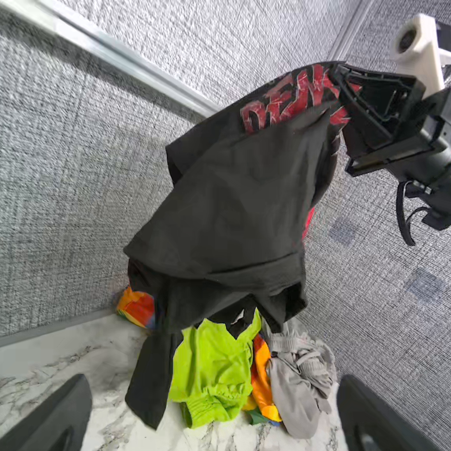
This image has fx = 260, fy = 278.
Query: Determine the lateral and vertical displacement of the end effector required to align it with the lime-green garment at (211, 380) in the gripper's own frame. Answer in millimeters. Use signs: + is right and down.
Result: +6, +341
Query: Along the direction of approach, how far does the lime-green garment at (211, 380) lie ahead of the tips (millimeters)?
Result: 255
